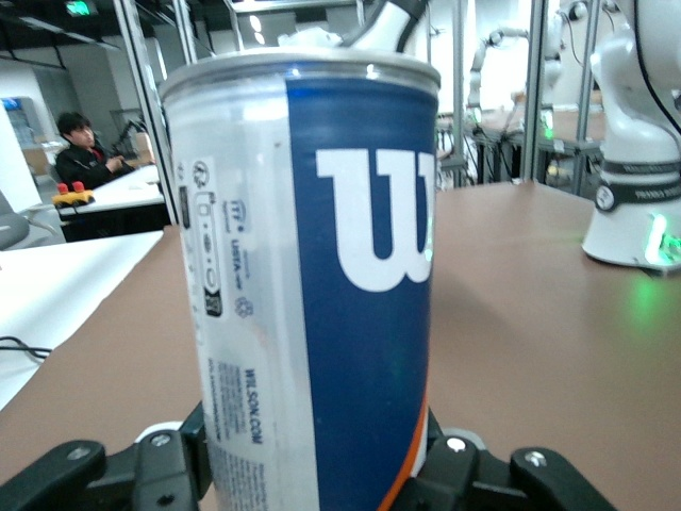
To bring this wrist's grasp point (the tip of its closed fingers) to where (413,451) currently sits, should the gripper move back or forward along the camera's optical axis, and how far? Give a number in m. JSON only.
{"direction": "back", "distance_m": 0.058}

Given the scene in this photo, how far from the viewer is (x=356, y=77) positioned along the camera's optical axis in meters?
0.082

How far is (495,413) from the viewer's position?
443 mm

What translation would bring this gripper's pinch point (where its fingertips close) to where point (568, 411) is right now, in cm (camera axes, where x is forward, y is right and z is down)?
(26.9, 24.9, 9.8)

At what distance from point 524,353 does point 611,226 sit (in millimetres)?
356

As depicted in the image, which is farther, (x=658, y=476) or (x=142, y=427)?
(x=142, y=427)

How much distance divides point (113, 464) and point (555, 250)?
86.5 cm

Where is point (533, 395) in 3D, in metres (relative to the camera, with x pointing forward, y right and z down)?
(0.460, 0.213, 0.152)

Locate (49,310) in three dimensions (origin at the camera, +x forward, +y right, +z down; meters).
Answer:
(0.839, -0.605, 0.103)

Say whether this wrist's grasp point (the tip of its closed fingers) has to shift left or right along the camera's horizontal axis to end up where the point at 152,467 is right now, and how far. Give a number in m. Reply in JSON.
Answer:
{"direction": "left", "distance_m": 0.036}

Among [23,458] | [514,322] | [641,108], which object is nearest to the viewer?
[23,458]

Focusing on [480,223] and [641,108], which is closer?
[641,108]

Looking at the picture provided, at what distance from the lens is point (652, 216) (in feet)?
2.221

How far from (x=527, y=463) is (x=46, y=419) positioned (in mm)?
604

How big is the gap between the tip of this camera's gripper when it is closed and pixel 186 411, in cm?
39.9

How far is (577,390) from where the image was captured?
0.462 m

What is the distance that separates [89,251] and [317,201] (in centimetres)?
132.4

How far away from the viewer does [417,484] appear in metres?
0.090

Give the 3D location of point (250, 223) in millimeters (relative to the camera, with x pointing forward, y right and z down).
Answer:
(88, -20, -8)

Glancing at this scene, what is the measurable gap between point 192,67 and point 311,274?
49 mm

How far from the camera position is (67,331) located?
29.09 inches

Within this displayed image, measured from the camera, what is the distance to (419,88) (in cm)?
8.9

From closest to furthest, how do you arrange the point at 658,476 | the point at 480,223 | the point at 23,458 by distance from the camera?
the point at 658,476
the point at 23,458
the point at 480,223

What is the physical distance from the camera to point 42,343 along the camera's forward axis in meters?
0.711

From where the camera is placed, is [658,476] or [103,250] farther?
[103,250]

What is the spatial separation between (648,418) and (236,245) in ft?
1.611

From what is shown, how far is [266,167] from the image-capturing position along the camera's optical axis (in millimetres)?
85
